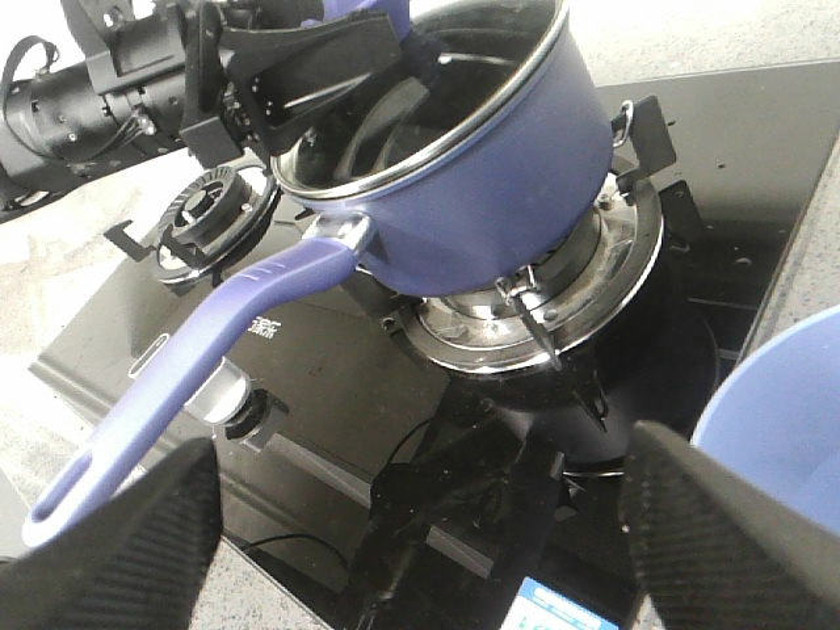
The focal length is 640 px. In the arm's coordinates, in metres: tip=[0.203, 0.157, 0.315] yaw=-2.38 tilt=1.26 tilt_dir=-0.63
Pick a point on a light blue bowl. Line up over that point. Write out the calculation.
Light blue bowl: at (768, 425)
Spot straight below the gripper: below the picture
Offset right in the picture ≈ 0.062 m
Offset up in the picture ≈ 0.068 m
Picture right, in the arm's axes = (cos(yaw), sin(yaw)) = (cos(-2.38), sin(-2.38)) = (-0.724, -0.690)
Picture up, in the arm's axes = (-sin(yaw), cos(yaw)) = (0.690, -0.724)
Move = offset right · picture right + offset up · picture up = 0.062 · (-0.724, -0.690) + 0.068 · (0.690, -0.724) = (0.002, -0.092) m
New position = tip + move = (0.203, 0.157) + (0.002, -0.092) = (0.205, 0.065) m
Length of the move = √(0.002² + (-0.092)²) = 0.092 m
Already lined up (within 0.02 m)? 0.092 ≥ 0.02, so no
